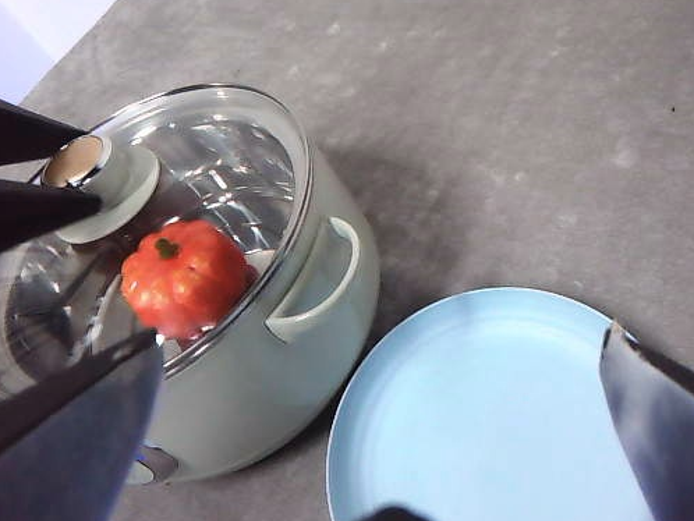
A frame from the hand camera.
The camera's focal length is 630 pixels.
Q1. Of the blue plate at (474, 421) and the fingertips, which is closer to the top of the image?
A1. the fingertips

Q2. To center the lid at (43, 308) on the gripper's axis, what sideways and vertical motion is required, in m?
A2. left by 0.226, then down by 0.132

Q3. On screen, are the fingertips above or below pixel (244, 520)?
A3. above

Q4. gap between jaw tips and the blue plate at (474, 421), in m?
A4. 0.267

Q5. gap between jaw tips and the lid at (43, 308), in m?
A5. 0.367

